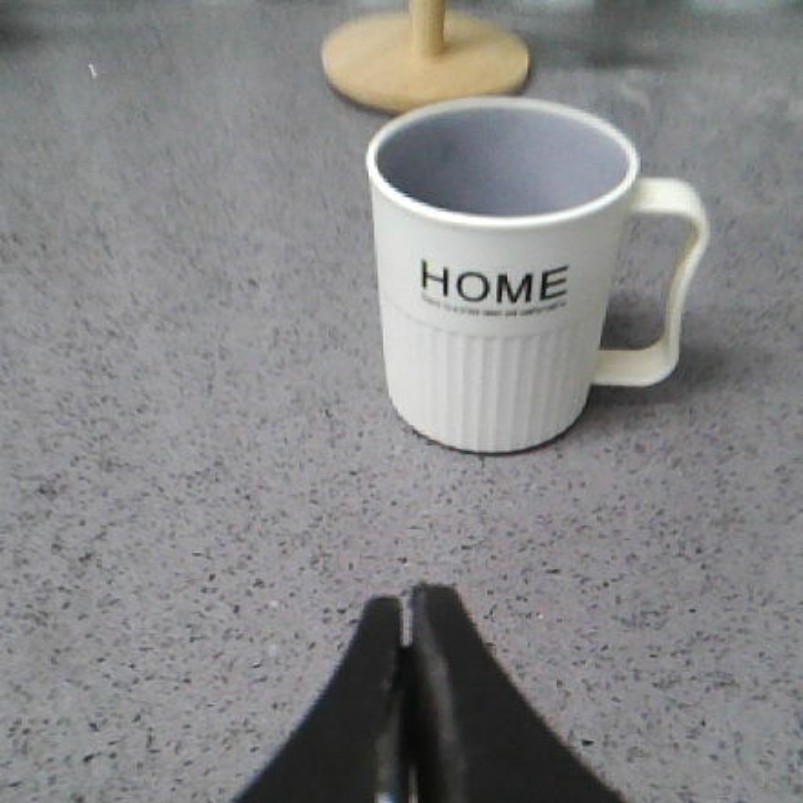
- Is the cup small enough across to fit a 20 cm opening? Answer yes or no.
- yes
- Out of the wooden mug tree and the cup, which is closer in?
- the cup
